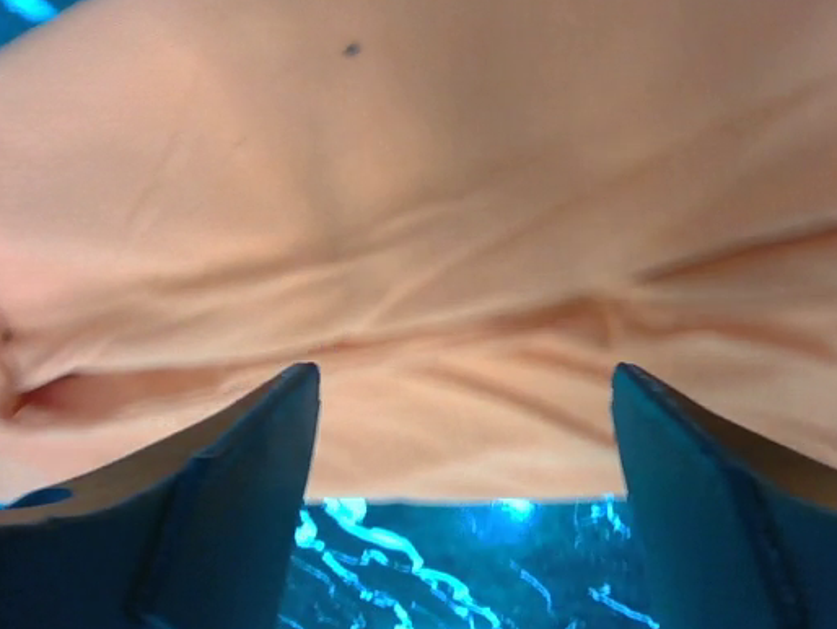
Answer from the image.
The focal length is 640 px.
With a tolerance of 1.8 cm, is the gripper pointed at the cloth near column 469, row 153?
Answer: No
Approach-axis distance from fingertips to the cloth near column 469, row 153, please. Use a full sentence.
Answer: Along the tool axis, the cloth near column 469, row 153 sits beyond the tool tip by 4.6 cm.
